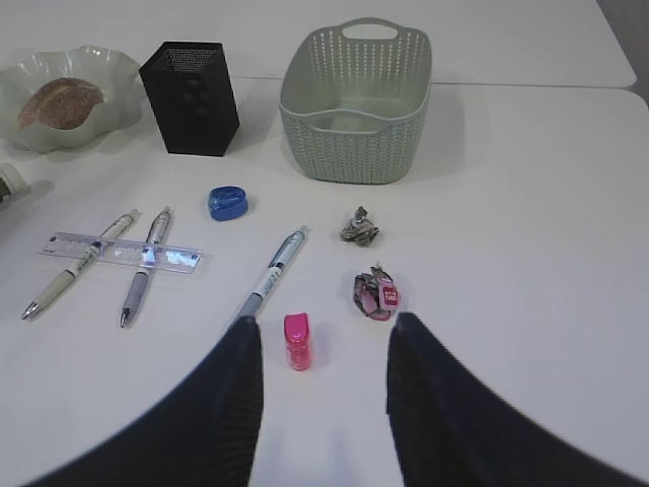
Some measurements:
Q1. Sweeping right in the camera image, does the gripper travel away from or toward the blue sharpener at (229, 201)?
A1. Away from

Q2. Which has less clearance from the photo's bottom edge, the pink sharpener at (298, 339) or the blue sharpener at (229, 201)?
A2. The pink sharpener

